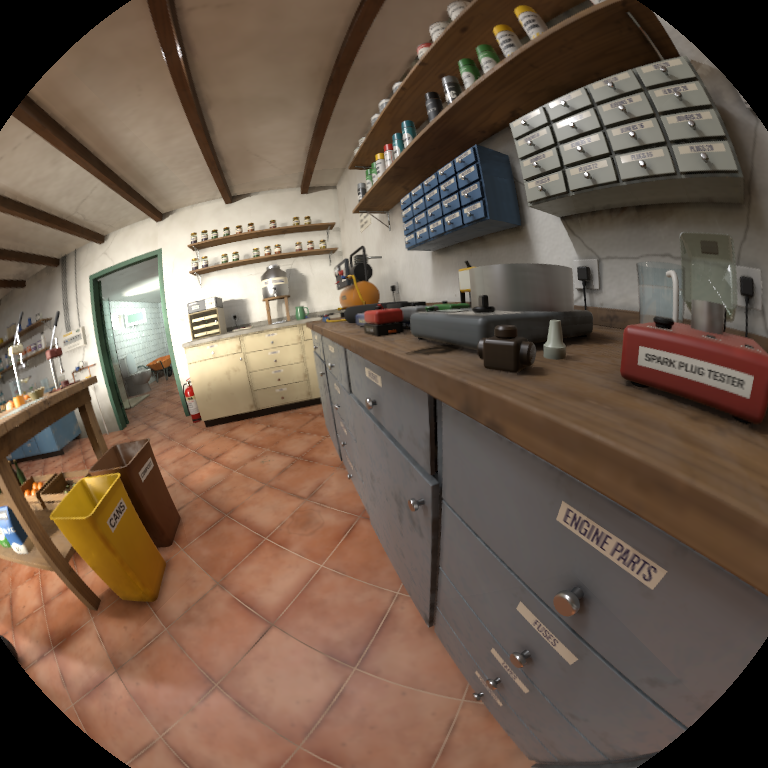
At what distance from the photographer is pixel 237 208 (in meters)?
2.41

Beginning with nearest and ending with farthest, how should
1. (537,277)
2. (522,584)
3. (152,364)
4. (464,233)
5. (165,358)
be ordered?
(522,584) < (537,277) < (464,233) < (152,364) < (165,358)

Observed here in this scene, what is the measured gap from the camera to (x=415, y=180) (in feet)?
3.78

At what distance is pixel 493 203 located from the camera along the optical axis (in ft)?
2.27

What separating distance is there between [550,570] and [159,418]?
13.230 feet

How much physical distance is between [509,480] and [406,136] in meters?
1.31

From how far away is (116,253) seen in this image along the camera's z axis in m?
1.94

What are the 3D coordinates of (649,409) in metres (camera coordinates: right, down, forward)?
(0.192, 0.018, 0.134)

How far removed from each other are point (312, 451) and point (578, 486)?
1.88 metres

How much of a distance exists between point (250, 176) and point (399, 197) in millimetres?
1870

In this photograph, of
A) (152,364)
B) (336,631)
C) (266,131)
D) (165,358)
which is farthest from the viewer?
(165,358)

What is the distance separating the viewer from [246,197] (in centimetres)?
240.9

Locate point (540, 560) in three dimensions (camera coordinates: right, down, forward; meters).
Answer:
(0.153, 0.172, 0.202)

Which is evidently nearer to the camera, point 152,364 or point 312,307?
point 312,307

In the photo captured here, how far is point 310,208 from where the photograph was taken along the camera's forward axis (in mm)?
2714

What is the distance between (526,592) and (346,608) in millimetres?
817

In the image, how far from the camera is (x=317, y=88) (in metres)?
1.00

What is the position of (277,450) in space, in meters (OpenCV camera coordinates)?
(-0.792, 0.495, 1.919)

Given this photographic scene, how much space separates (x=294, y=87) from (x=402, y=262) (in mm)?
1458

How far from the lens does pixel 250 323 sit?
2814mm

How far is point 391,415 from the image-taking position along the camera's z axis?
549 mm

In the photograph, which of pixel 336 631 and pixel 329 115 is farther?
pixel 329 115
